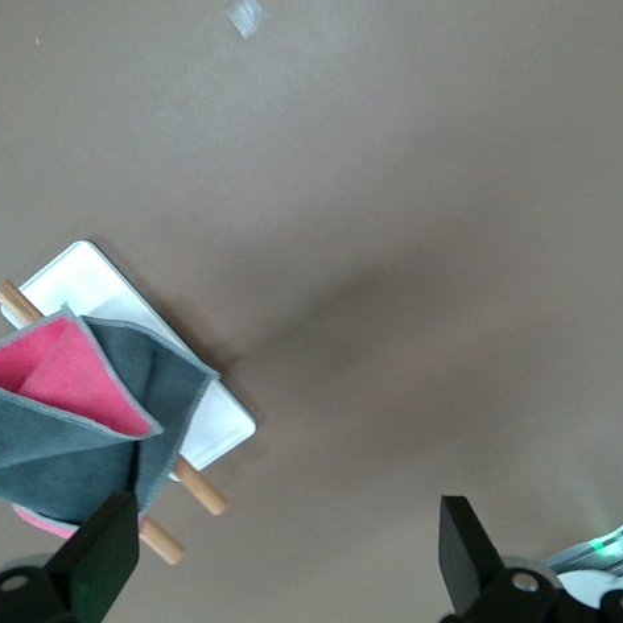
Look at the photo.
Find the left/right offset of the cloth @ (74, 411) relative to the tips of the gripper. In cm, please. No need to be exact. left: 15 cm
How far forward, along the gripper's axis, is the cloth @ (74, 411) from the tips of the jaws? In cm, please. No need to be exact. around 17 cm
